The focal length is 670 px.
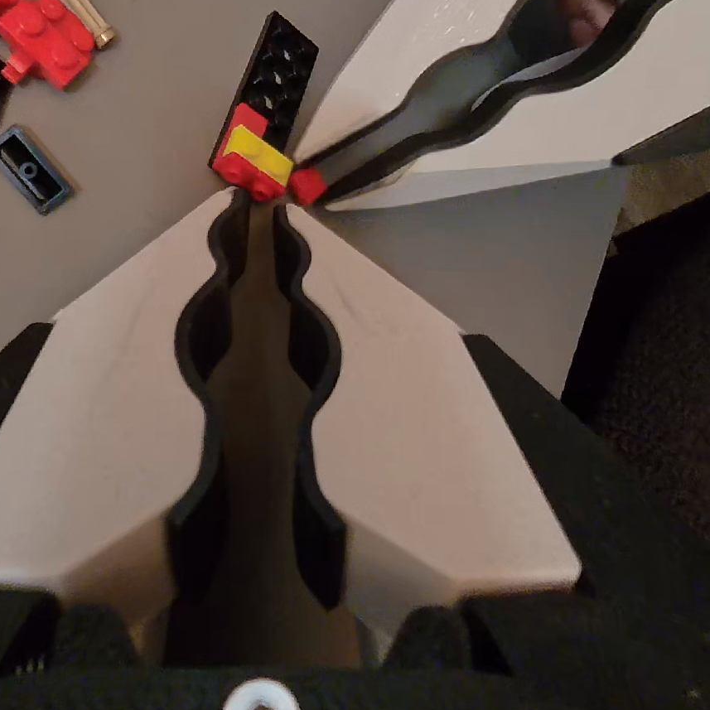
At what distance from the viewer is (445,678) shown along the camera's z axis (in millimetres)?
59

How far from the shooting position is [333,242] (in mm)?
115

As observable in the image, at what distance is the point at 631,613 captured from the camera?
0.07 meters

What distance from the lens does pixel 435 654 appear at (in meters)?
0.06

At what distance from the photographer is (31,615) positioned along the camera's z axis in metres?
0.06

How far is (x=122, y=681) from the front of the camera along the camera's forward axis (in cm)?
5.4

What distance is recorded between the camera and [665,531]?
77 millimetres

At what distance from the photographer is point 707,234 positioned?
30.1cm

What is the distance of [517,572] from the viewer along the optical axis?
71mm
